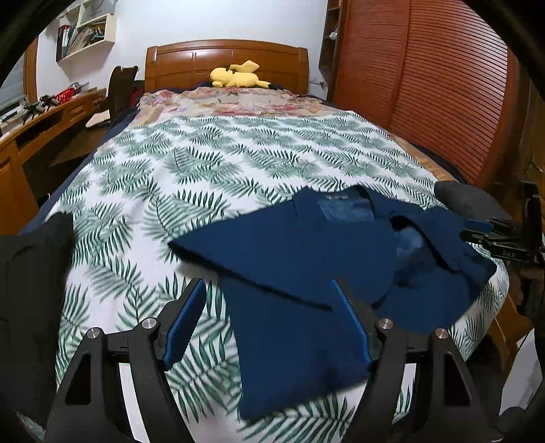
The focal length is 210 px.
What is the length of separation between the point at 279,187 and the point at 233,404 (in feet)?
1.22

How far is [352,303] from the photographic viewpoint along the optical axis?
0.287 ft

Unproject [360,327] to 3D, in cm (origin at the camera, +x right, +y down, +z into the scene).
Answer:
(3.8, 3.9, 7.3)

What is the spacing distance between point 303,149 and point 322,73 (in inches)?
63.84

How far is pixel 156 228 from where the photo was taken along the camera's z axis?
297 millimetres

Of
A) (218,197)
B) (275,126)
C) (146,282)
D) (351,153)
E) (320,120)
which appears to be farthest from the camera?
(320,120)

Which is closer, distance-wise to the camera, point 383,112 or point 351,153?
point 351,153

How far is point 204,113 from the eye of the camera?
0.87 meters

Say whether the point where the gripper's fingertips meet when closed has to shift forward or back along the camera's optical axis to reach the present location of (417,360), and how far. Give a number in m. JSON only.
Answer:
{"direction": "back", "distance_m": 0.073}

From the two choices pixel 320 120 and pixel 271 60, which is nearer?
pixel 320 120

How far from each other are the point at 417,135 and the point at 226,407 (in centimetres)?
123.2

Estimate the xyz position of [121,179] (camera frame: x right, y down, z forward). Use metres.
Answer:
(-0.339, -0.117, 0.392)

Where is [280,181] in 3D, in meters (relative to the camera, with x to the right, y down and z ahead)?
(0.028, -0.105, 0.440)

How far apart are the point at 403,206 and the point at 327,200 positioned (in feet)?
0.59

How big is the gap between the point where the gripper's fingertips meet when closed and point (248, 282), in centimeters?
9.9

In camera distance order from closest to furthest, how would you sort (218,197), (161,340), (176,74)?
1. (161,340)
2. (218,197)
3. (176,74)

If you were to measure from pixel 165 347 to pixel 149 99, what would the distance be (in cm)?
154.7

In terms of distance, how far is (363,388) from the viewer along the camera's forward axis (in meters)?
0.15

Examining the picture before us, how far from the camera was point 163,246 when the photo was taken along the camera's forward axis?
0.898 ft

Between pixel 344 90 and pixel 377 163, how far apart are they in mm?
1114

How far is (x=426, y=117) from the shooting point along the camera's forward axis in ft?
2.33

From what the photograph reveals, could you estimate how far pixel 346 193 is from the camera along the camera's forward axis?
0.41 m

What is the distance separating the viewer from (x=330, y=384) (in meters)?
0.15

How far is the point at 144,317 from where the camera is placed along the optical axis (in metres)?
0.19

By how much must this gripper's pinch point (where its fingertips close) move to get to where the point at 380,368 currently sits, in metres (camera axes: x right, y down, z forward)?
(0.037, 0.010, -0.080)

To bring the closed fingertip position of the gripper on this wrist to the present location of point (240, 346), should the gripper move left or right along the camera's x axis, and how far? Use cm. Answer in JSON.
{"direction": "left", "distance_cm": 2.4}
